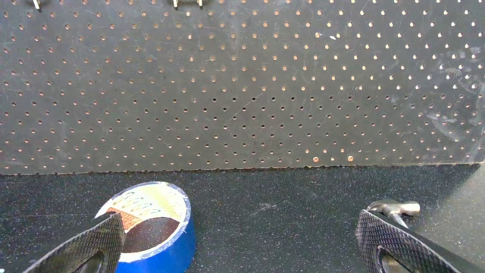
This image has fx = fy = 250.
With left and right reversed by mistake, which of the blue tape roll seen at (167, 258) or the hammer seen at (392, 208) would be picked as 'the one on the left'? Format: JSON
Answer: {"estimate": "the hammer"}
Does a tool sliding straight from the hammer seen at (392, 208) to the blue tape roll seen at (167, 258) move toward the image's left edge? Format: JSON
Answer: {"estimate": "yes"}
